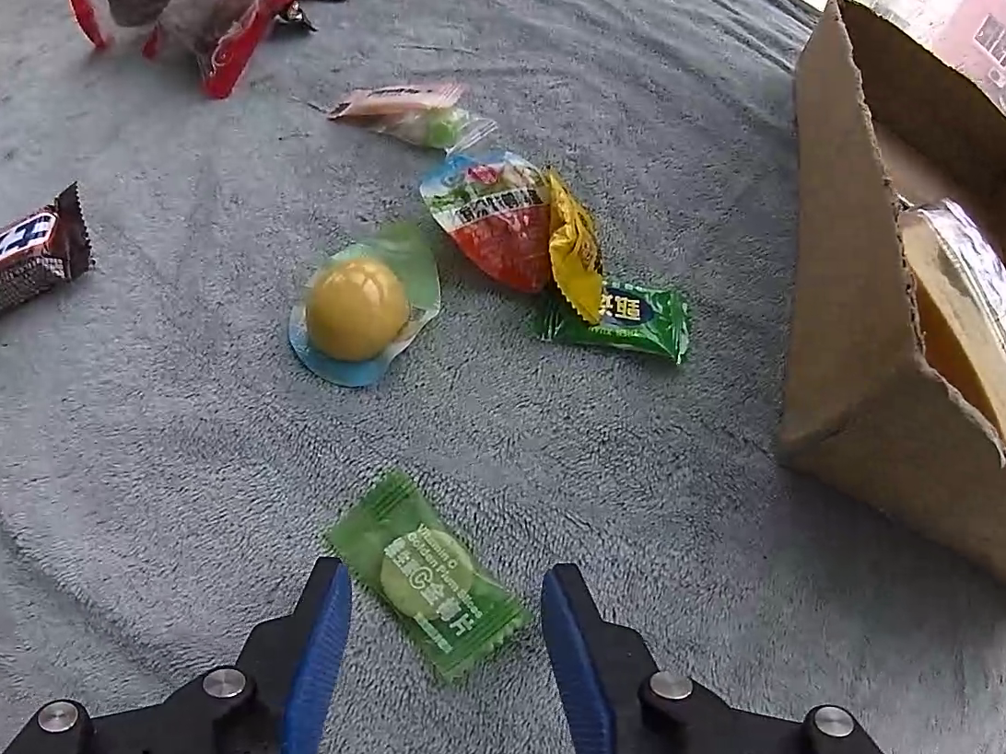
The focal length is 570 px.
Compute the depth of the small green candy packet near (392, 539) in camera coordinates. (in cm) 13.3 cm
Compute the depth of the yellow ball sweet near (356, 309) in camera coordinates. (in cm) 13.8 cm
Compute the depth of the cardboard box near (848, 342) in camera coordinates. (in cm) 11.7 cm
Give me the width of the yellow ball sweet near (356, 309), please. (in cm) 2.7 cm
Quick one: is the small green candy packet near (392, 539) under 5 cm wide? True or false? True
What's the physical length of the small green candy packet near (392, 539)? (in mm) 48 mm
